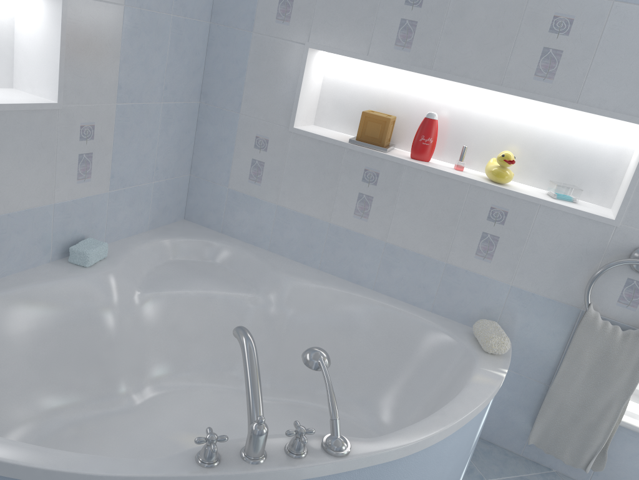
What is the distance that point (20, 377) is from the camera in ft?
5.73

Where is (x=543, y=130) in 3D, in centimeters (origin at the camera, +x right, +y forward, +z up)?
(84, 208, 41)

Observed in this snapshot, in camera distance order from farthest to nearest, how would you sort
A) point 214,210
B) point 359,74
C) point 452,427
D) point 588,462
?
1. point 214,210
2. point 359,74
3. point 588,462
4. point 452,427

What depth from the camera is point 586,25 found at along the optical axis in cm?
178

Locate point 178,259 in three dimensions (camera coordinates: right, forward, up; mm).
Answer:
(-609, 2393, -85)

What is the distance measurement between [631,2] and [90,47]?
67.9 inches

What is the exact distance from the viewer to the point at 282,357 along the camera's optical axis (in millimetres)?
2203

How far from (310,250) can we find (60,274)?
3.22 ft

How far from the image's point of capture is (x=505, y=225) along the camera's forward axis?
203 centimetres

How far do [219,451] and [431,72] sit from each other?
1.46 meters

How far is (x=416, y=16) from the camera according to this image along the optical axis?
1.99 m

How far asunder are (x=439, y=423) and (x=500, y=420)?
2.63 ft

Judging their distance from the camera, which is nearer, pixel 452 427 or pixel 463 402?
pixel 452 427

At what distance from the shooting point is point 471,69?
6.41ft

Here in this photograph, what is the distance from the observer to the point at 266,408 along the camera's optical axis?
83.5 inches

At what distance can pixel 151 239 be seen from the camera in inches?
91.5

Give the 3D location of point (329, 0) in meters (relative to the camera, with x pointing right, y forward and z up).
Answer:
(0.04, 2.10, 0.91)

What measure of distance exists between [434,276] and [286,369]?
0.69m

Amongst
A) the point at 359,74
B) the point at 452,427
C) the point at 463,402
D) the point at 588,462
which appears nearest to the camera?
the point at 452,427

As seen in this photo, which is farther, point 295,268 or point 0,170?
point 295,268

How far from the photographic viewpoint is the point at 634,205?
185 centimetres

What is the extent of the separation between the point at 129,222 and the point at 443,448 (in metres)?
1.48
